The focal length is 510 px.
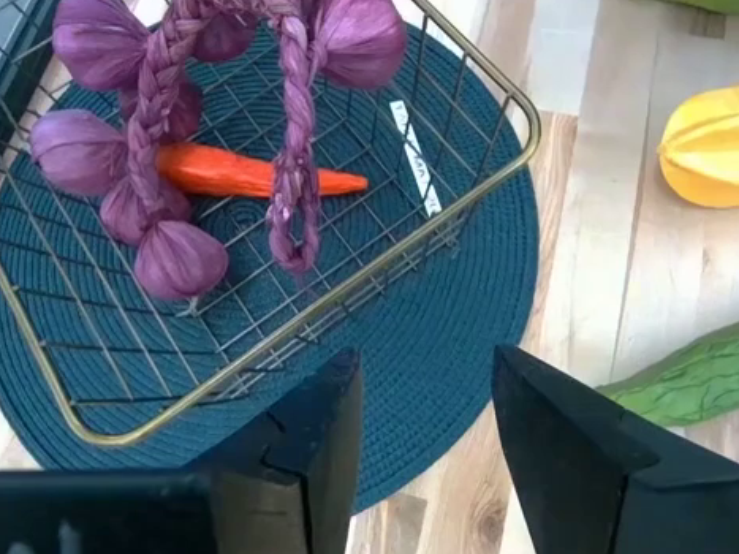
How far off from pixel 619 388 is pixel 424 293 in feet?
0.399

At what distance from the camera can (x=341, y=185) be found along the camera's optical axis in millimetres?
333

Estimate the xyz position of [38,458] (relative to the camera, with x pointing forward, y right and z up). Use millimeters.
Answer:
(316, -204, -112)

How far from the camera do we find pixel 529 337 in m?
0.308

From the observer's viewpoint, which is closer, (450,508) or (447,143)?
(450,508)

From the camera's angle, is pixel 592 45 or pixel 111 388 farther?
pixel 592 45

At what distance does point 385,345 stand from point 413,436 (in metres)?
0.055

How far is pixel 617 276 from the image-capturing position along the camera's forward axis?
0.313 meters

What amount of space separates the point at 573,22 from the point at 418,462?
0.324 metres

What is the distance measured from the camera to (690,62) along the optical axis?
1.144 feet

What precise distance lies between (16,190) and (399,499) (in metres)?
0.330

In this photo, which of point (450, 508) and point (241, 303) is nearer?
point (450, 508)

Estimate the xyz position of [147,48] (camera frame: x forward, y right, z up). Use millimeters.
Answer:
(290, -125, 129)

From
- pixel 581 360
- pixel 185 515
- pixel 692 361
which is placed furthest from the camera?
pixel 581 360

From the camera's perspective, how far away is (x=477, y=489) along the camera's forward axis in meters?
0.287

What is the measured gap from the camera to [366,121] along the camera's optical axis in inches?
14.14

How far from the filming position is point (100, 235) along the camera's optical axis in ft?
1.159

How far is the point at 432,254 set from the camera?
328 mm

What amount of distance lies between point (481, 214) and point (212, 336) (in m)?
0.189

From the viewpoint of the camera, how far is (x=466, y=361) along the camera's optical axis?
0.306 metres

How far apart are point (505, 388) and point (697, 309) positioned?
268 mm

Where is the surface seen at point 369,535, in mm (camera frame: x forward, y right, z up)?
(286, 0, -146)

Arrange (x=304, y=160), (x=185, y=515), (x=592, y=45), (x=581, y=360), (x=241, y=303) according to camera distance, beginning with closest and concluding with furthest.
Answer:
(x=185, y=515), (x=304, y=160), (x=581, y=360), (x=241, y=303), (x=592, y=45)
